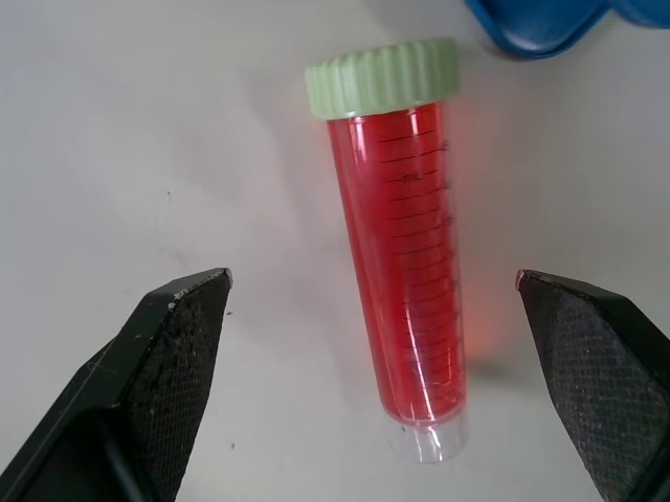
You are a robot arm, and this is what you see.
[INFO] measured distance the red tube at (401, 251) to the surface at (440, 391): 0.048 m
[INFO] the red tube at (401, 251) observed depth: 0.102 m
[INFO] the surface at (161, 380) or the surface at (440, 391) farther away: the surface at (440, 391)
